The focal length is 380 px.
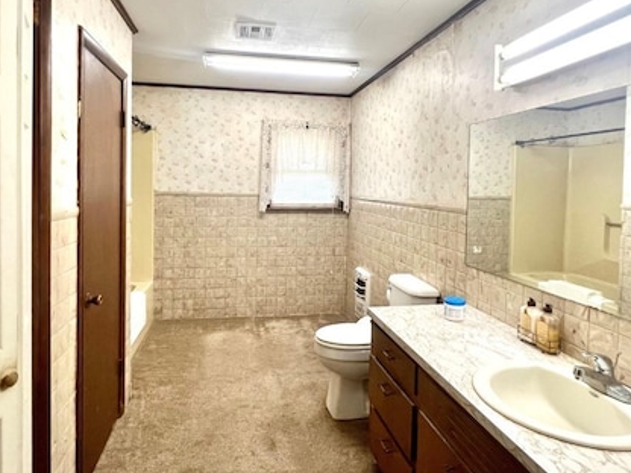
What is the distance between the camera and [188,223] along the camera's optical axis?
148 inches

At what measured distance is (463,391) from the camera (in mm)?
1231

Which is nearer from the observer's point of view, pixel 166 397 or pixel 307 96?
pixel 166 397

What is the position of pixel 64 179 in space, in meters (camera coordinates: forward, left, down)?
(1.42, 0.99, -0.23)

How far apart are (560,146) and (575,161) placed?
0.09 meters

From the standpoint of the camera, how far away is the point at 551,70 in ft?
4.65

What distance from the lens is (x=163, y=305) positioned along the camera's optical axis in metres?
3.81

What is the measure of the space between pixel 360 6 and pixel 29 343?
207cm

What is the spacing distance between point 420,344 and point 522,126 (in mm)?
1047

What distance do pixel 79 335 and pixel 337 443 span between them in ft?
4.72

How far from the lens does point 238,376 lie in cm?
285

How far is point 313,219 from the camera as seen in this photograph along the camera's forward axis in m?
3.99

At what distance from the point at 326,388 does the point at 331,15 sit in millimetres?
2399

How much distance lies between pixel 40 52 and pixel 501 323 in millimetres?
2161

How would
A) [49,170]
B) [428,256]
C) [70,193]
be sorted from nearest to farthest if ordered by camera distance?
[49,170]
[70,193]
[428,256]

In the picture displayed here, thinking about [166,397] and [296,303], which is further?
[296,303]

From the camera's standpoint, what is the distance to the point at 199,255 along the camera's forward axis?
3820 mm

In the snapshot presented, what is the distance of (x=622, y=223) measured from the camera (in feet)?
4.35

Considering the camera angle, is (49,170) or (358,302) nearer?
(49,170)

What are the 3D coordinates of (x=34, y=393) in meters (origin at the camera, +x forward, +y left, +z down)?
(1.35, 0.99, 0.54)

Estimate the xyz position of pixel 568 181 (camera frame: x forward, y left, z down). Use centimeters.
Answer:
(154, -99, -23)

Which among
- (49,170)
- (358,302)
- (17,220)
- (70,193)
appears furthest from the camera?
(358,302)

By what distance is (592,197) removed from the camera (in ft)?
4.73
